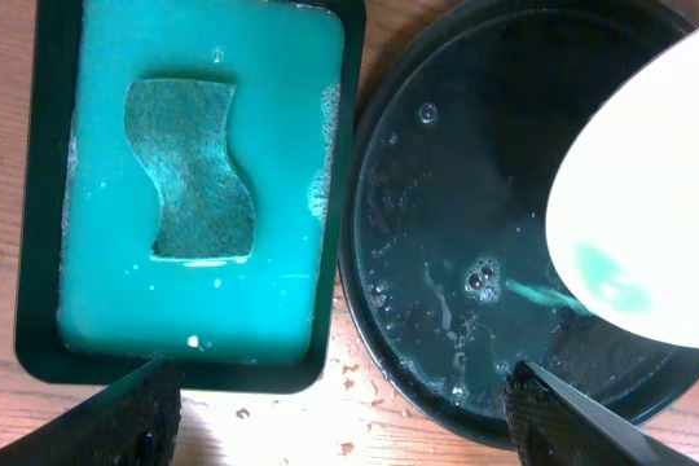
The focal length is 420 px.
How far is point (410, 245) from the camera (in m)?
0.32
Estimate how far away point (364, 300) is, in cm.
31.5
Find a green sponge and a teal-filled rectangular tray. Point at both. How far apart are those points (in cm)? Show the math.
Green sponge: pixel (175, 108), depth ≈ 27.2 cm
Teal-filled rectangular tray: pixel (53, 364), depth ≈ 26.6 cm
Offset in the image plane ≈ 18.2 cm
Depth offset = 27.2 - 26.6 = 0.6 cm
Distance = √(offset in the image plane² + depth offset²) = √(18.2² + 0.6²) = 18.2 cm
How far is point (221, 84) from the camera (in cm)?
27.9
